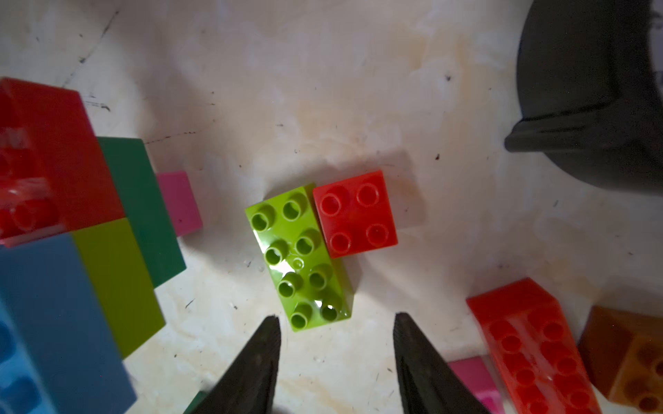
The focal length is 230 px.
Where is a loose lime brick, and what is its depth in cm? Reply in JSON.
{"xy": [301, 257], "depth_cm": 10.9}
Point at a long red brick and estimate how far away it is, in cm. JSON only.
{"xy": [538, 347], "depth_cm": 9.9}
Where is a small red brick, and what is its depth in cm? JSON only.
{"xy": [356, 213], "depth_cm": 10.1}
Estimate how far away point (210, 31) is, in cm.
11.7
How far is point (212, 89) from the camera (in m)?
0.122
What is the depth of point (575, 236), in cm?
10.7
